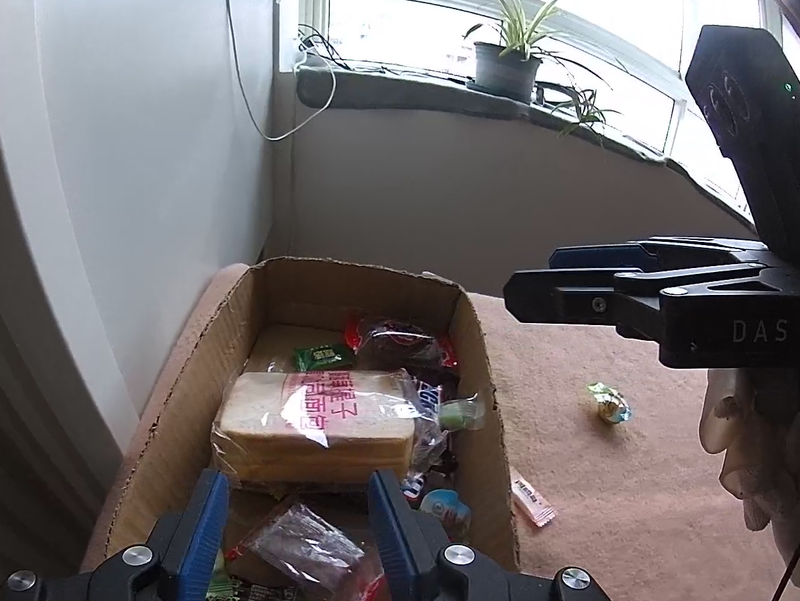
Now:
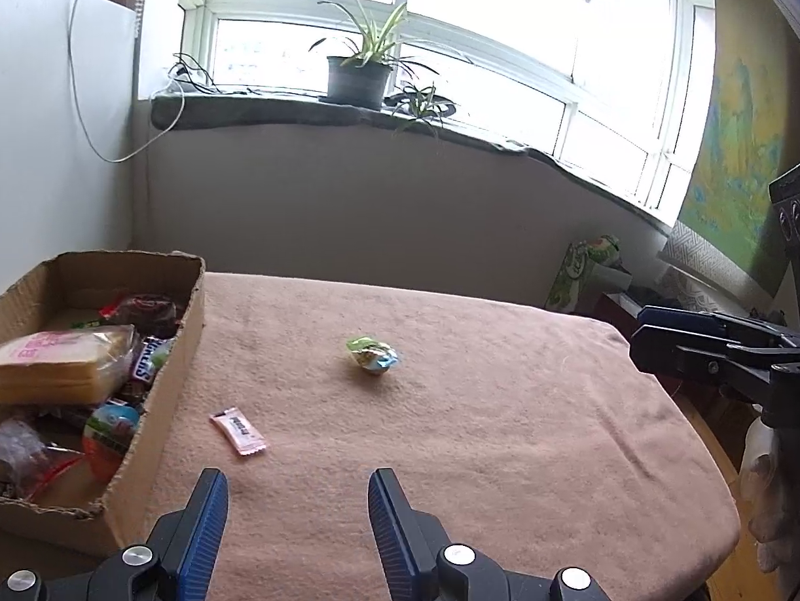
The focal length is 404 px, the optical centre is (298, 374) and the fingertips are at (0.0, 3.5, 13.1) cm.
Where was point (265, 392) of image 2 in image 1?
[532, 446]
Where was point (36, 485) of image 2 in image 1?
out of view
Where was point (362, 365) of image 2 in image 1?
[604, 415]
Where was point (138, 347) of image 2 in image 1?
[417, 399]
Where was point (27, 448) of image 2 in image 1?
[340, 559]
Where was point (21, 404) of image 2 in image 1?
[293, 484]
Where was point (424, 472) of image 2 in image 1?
[659, 530]
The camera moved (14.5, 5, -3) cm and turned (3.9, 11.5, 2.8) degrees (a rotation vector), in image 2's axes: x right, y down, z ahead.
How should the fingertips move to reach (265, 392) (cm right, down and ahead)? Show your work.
Same point in image 1: (532, 446)
Lens distortion: too large to triangulate
Estimated depth ≈ 31.0 cm
Right of the camera = (x - centre x) × depth / focal length = (265 - 298) × 31.0 / 404 = -2.5 cm
Down from the camera = (y - centre y) × depth / focal length = (392 - 374) × 31.0 / 404 = 1.4 cm
Offset = (right, down, depth) - fingertips = (-2.5, 1.4, 31.0) - (0.0, 3.5, 13.1) = (-2.5, -2.1, 17.9) cm
Is that point where the fingertips would close? no
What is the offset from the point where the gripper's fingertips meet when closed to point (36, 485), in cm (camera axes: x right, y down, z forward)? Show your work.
Same point in image 1: out of view, so can't triangulate
Estimated depth ≈ 18.4 cm
Right of the camera ≈ -14.6 cm
Down from the camera ≈ 6.1 cm
Offset = (right, down, depth) - fingertips = (-14.6, 6.1, 18.4) - (0.0, 3.5, 13.1) = (-14.6, 2.6, 5.3) cm
Is that point where the fingertips would close? no
